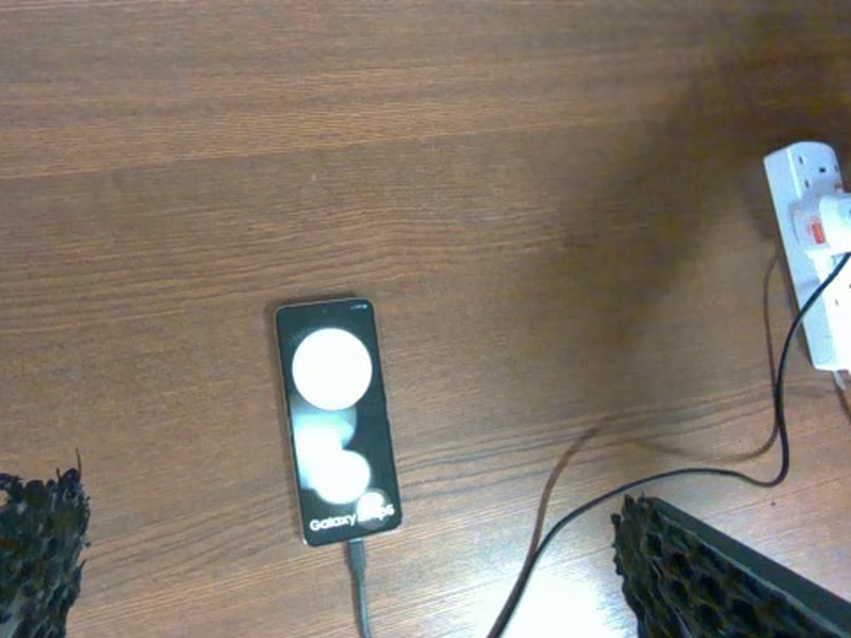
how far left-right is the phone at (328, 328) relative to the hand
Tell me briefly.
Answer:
I'd say 2.4 cm left.
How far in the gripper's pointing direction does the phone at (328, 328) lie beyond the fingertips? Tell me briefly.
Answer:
29.2 cm ahead.
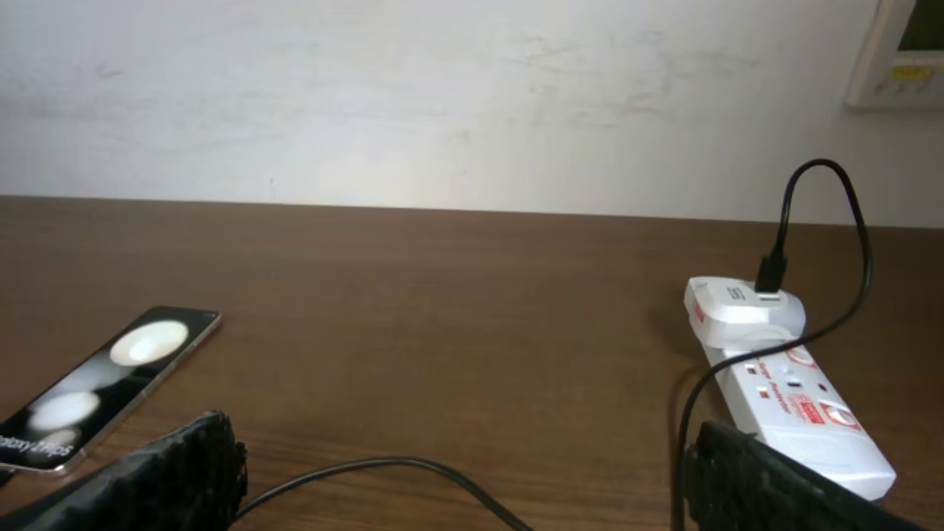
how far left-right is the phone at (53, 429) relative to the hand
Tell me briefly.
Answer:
I'd say 27.2 cm left.
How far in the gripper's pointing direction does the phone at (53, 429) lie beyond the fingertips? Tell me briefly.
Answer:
16.3 cm ahead.
